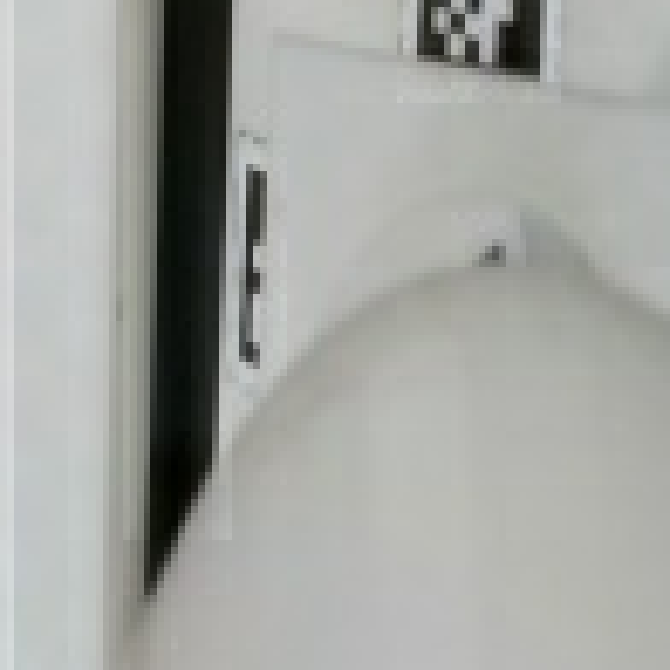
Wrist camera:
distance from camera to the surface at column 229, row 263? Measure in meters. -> 0.199 meters.
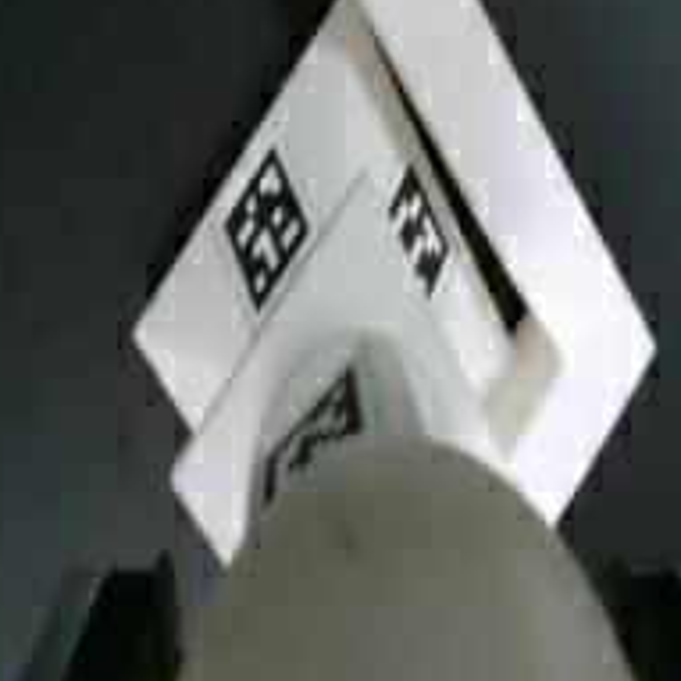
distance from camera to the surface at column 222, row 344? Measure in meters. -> 0.168 meters.
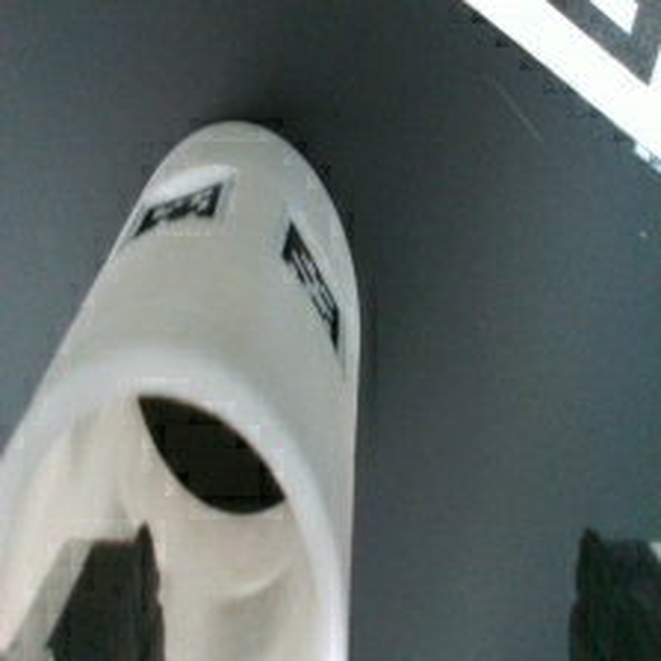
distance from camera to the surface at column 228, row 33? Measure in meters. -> 0.160 meters.
